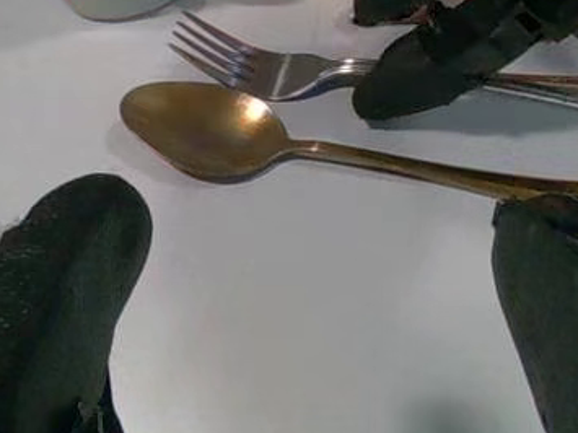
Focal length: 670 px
1. Quick one: depth of the point at column 424, row 231, in cm?
Roughly 22.0 cm.
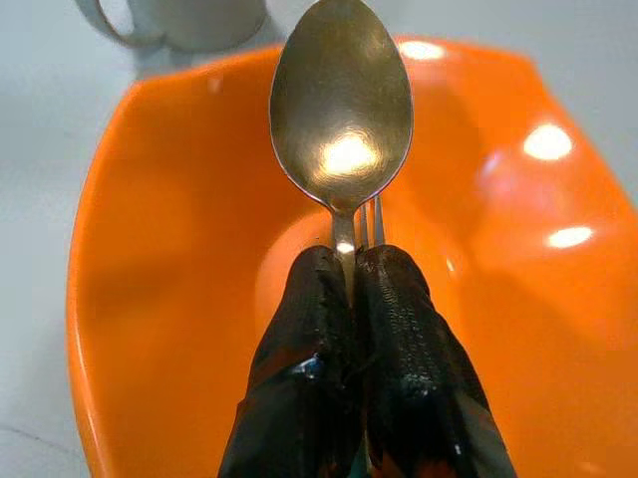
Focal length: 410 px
2. Quick one: depth of the point at column 210, row 96, in cm?
Roughly 13.9 cm.
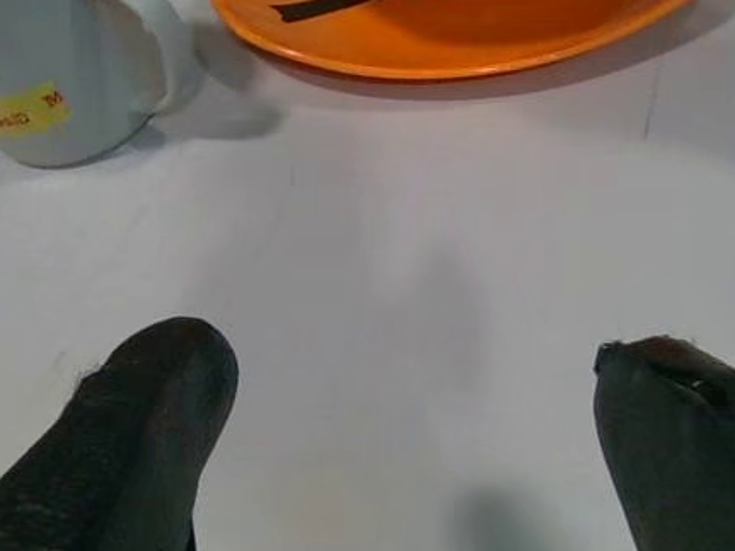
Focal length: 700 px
3. Quick one: depth of the point at column 329, row 350, in cm?
Roughly 21.1 cm.
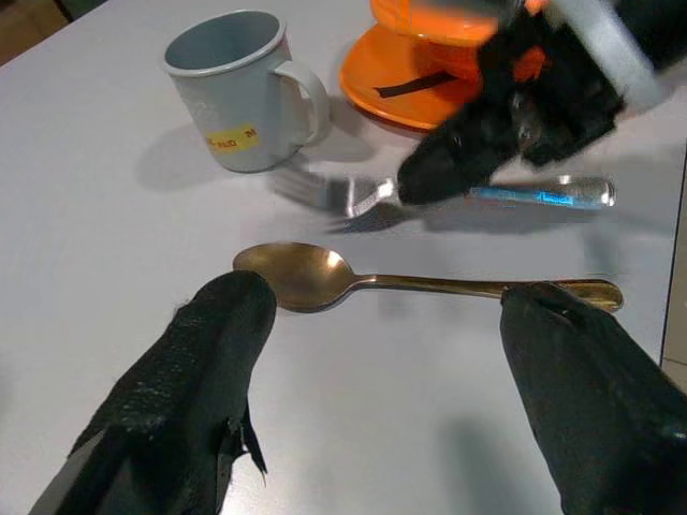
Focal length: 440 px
4. Quick one: depth of the point at column 23, row 203, in cm?
Roughly 34.3 cm.
